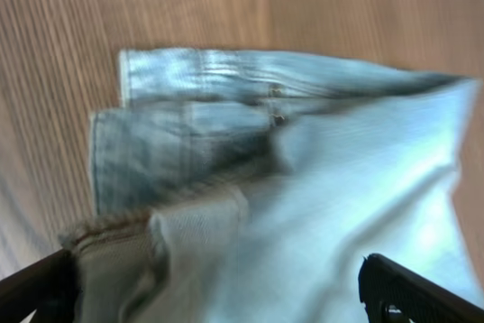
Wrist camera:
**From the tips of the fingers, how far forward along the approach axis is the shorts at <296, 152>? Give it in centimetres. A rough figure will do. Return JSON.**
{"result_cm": 10}

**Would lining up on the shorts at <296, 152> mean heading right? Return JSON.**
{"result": true}

